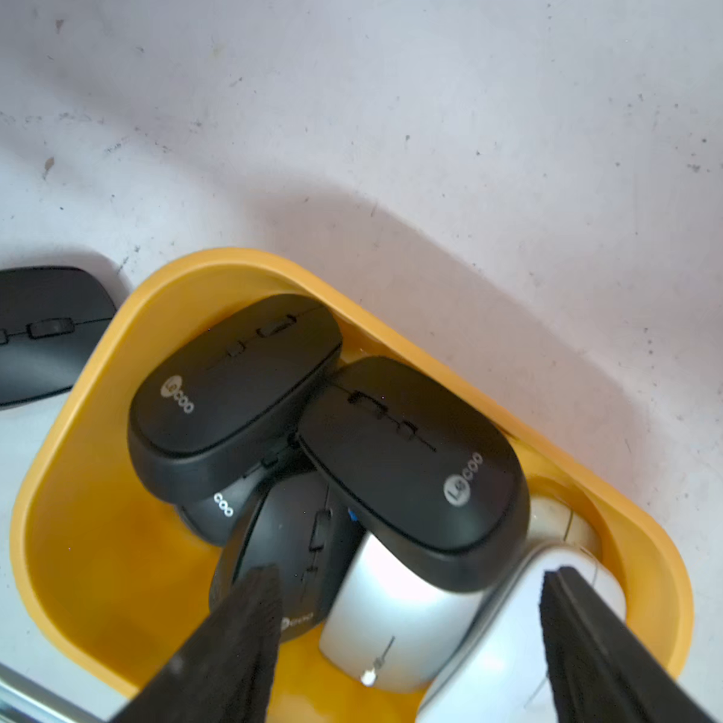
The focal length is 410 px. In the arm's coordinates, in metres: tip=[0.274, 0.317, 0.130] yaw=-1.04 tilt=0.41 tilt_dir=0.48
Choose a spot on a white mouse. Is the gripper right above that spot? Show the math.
White mouse: at (493, 686)
Going straight down, the gripper lands at: (421, 504)
Offset right in the picture ≈ 0.031 m
Offset up in the picture ≈ -0.081 m
Picture right, in the arm's axes = (cos(yaw), sin(yaw)) = (cos(-1.04), sin(-1.04)) = (0.506, -0.862)
Picture up, in the arm's axes = (-sin(yaw), cos(yaw)) = (0.862, 0.506)
Move = offset right × picture right + offset up × picture up = 0.031 × (0.506, -0.862) + (-0.081) × (0.862, 0.506) = (-0.054, -0.068) m
New position = tip + move = (0.274, 0.317) + (-0.054, -0.068) = (0.220, 0.249) m
Length of the move = √((-0.054)² + (-0.068)²) = 0.087 m
Lined up (within 0.02 m)? 0.087 ≥ 0.02, so no
